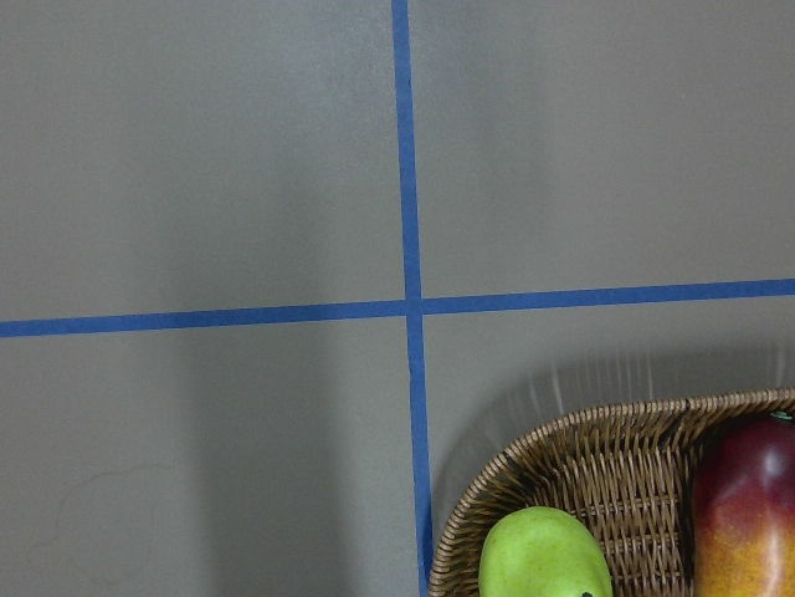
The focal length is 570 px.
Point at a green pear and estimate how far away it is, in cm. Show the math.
Pixel: (539, 552)
Opposite edges: (482, 551), (601, 551)
Span in pixels = 601 - 482 = 119 px
Physical span ≈ 6.2 cm
Distance = focal length · physical span / span in pixels = 570 · 6.2 / 119 = 29.7 cm
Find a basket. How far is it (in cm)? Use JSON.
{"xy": [614, 465], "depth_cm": 34.4}
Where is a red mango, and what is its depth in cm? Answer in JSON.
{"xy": [743, 478], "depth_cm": 29.7}
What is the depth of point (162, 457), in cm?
35.7
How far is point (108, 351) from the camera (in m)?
0.36
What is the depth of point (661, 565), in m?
0.34
